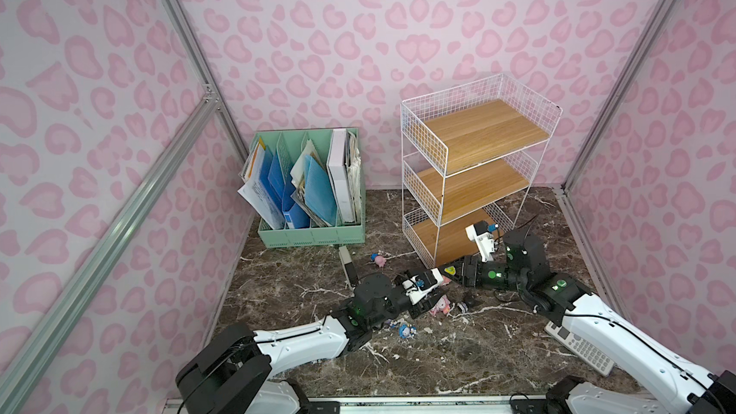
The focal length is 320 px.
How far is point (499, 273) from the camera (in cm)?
64.3
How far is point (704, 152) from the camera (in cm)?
72.6
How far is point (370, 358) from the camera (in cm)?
84.4
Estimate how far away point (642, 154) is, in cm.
91.0
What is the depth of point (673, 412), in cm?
42.4
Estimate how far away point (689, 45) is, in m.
0.75
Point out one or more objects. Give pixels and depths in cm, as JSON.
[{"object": "blue Doraemon figurine", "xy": [405, 331], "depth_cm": 86.0}, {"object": "beige black stapler", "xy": [347, 263], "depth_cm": 97.6}, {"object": "aluminium frame profile", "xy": [129, 222], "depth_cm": 63.4}, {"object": "mint green file organizer", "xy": [320, 235], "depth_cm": 103.1}, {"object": "papers and folders", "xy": [315, 193], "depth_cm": 95.7}]
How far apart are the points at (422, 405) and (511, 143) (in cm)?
66.2
